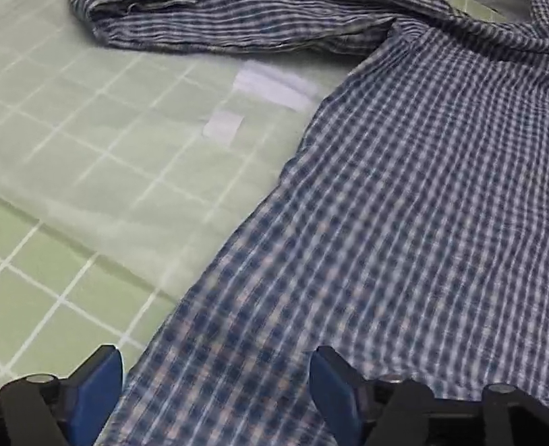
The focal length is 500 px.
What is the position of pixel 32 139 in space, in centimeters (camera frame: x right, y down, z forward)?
(-15.0, -5.3, 28.6)

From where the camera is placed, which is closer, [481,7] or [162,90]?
[162,90]

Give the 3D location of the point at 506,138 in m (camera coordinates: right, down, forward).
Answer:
(0.201, -0.073, 0.398)

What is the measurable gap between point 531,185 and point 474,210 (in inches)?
3.19

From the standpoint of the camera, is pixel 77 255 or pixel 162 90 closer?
pixel 77 255

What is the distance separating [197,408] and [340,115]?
0.222m

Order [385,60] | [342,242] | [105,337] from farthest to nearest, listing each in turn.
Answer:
[385,60], [342,242], [105,337]

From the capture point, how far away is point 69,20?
0.367 m

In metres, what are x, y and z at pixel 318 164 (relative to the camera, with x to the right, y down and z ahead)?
(0.027, -0.036, 0.311)

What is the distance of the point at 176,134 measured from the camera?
314 millimetres

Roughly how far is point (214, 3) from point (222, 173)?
0.631ft

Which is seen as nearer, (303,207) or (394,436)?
(394,436)

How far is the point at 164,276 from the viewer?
0.832 ft

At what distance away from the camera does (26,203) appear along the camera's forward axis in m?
0.258

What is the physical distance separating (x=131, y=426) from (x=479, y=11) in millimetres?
625

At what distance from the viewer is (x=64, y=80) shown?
1.061 ft

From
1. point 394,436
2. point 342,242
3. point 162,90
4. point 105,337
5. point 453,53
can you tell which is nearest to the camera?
point 394,436

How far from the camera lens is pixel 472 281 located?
0.968ft

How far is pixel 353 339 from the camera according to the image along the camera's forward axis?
9.82 inches

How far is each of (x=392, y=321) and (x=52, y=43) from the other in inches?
12.34

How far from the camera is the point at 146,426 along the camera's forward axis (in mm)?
197

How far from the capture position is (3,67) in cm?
31.9

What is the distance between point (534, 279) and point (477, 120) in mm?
152
